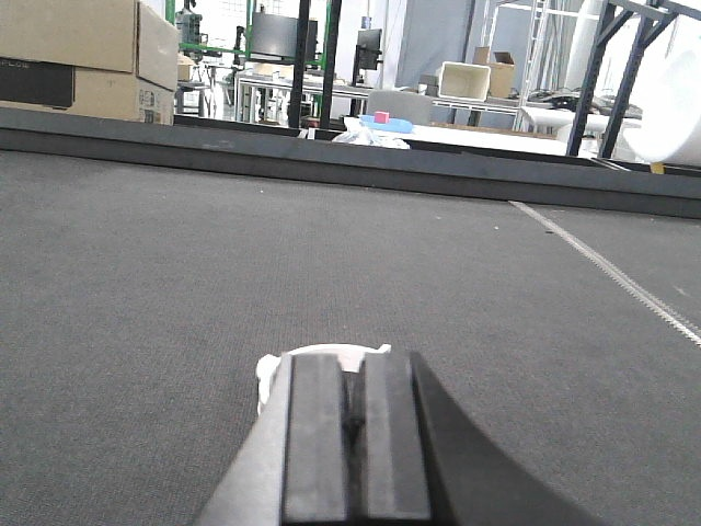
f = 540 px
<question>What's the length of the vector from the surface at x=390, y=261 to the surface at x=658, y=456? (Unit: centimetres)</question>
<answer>35.5 centimetres</answer>
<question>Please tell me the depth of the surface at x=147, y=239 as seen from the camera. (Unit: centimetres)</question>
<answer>65.3 centimetres</answer>
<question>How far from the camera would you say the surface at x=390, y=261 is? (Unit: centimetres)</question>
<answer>65.9 centimetres</answer>
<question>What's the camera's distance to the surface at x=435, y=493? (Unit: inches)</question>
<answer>3.0 inches</answer>
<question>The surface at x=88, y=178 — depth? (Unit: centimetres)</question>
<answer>88.0 centimetres</answer>
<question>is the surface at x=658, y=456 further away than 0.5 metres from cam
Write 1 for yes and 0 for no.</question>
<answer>0</answer>
